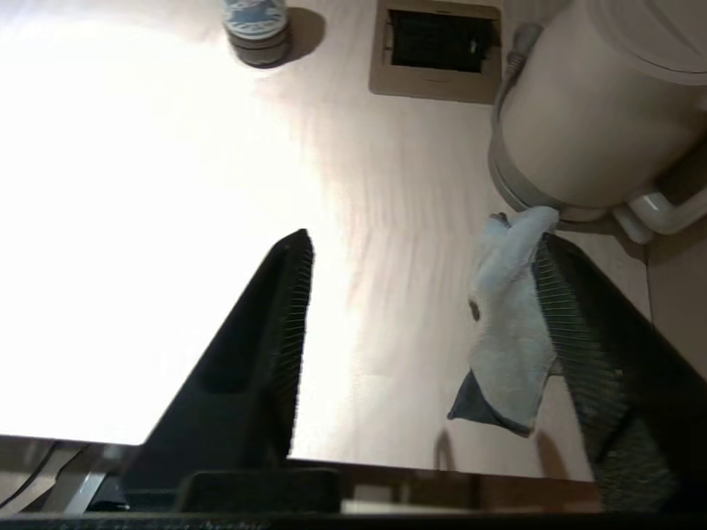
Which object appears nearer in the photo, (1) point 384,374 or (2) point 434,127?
(1) point 384,374

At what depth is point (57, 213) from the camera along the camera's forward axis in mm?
455

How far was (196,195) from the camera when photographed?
45.8 cm

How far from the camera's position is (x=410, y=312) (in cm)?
41.3

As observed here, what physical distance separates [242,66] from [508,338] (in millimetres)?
384

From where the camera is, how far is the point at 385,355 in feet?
1.320

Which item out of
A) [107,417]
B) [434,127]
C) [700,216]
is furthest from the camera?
[434,127]

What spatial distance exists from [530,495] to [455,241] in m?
0.220

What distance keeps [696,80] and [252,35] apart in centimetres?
37.4

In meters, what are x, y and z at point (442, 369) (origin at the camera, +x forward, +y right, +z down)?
(0.396, 0.075, 0.088)

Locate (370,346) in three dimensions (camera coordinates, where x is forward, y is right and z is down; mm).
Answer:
(405, 15, 69)

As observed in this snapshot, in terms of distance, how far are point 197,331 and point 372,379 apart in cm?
15.4

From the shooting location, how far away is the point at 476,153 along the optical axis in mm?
463

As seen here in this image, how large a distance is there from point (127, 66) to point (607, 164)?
473 mm

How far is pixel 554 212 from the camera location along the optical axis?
370mm

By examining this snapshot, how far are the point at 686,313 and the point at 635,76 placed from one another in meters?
0.197

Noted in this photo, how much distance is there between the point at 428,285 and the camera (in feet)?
1.381

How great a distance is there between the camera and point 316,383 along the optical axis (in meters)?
0.396

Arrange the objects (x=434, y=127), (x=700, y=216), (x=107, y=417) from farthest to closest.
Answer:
(x=434, y=127), (x=107, y=417), (x=700, y=216)

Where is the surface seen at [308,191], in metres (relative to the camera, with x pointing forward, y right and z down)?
(0.456, -0.042, -0.070)

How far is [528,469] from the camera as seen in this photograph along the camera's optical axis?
367 millimetres

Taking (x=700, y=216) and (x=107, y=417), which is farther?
(x=107, y=417)

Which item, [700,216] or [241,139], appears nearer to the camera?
[700,216]
